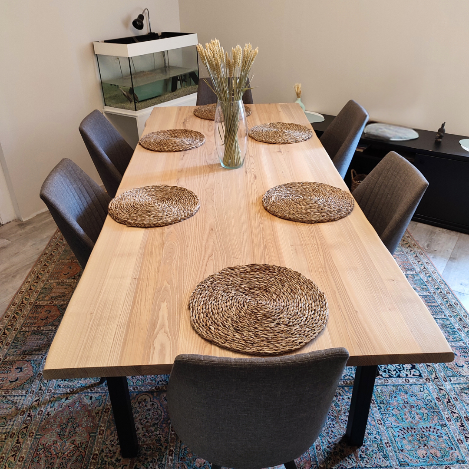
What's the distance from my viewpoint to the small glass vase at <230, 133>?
2.712 m
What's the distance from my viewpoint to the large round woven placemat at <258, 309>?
2.011 m
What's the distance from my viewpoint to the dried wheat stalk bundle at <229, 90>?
2.586 m
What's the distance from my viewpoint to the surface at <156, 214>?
2.443 m
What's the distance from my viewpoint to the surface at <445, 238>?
3.778 m
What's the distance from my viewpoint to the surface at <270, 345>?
1.893 m
